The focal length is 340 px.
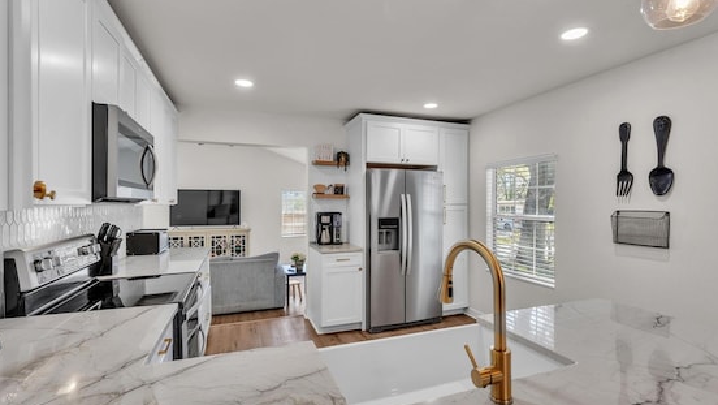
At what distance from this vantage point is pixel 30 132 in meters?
1.06

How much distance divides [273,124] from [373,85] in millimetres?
1475

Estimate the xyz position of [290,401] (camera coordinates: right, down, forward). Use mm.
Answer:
(-148, 435, 739)

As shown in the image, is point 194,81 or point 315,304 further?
point 315,304

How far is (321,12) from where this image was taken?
1856 mm

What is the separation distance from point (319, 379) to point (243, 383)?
18cm

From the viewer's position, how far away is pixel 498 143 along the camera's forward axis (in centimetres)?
362

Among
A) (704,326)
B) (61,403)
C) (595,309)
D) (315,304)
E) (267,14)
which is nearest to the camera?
(61,403)

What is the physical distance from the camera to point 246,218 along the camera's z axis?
7.71 meters

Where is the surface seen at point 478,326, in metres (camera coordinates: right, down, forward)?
(0.53, 0.54, 1.47)

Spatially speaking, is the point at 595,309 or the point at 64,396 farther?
the point at 595,309

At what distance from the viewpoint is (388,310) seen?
3613 mm

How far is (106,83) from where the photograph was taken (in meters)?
1.67

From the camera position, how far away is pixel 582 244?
2.72 m

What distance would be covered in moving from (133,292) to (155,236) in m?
1.23

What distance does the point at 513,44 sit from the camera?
7.14 feet

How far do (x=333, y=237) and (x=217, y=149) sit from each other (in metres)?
4.84

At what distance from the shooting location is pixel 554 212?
298 centimetres

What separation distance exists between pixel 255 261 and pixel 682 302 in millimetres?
4057

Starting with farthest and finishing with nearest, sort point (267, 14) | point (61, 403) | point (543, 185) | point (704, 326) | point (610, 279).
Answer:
point (543, 185), point (610, 279), point (267, 14), point (704, 326), point (61, 403)

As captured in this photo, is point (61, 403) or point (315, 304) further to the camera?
point (315, 304)

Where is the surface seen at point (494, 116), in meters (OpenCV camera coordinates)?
(1.49, -0.94, 3.68)

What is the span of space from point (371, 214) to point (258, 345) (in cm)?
171
